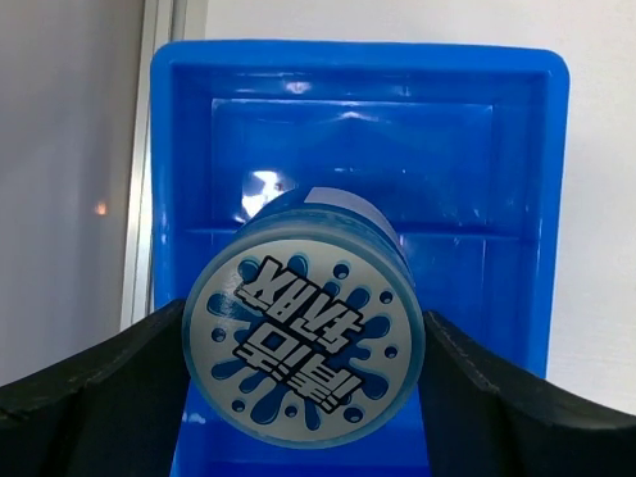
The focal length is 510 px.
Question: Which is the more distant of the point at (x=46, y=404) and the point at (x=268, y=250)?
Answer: the point at (x=268, y=250)

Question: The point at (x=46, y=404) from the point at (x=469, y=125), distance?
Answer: about 11.6 in

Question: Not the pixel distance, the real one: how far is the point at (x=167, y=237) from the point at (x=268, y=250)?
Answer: about 5.5 in

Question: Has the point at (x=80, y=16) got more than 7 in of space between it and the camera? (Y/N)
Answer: Y

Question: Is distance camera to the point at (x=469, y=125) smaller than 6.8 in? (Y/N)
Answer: N

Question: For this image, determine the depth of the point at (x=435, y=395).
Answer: about 4.6 in

